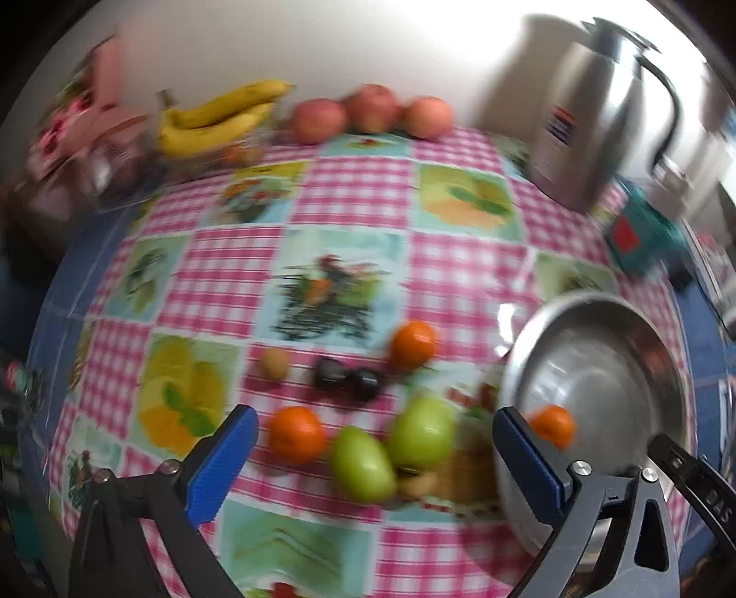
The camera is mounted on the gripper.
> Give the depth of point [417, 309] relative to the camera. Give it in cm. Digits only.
22.6
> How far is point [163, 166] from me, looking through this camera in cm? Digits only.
36.9
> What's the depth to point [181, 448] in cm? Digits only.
18.1
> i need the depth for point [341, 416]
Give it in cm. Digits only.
19.4
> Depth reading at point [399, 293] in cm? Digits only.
23.2
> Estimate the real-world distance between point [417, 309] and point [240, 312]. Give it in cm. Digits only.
15.4
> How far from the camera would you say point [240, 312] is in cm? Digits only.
23.1
